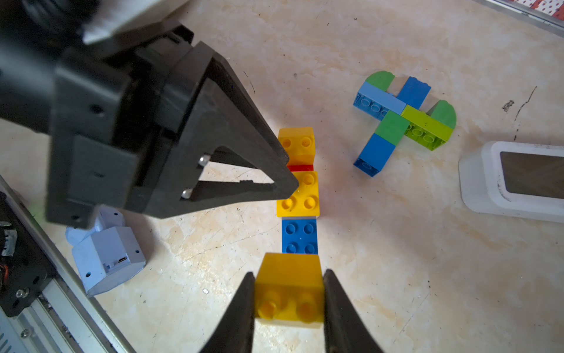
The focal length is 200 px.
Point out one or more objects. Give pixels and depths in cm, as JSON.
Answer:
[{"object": "table", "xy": [397, 274], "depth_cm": 24.5}]

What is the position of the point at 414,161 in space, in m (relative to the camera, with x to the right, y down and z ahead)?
(0.182, -0.016, 0.277)

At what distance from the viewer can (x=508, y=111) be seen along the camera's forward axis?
0.28m

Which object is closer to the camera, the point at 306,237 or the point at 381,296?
the point at 306,237

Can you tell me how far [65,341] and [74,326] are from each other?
0.02m

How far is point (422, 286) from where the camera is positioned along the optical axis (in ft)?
0.79

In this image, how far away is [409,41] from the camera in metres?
0.33

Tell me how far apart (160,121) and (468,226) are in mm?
342

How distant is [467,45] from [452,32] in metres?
0.03

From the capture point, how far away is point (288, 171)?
121mm

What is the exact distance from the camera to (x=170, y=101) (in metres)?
0.07

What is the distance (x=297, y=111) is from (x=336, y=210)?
0.15 metres

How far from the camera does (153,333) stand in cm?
25.6

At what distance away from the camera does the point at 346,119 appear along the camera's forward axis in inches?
11.90

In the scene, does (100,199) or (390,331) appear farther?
(390,331)

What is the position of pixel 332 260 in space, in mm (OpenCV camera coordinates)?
(62, 105, 256)

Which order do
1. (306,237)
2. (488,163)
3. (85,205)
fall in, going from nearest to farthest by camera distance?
(85,205)
(306,237)
(488,163)

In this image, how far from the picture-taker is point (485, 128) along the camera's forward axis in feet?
0.91
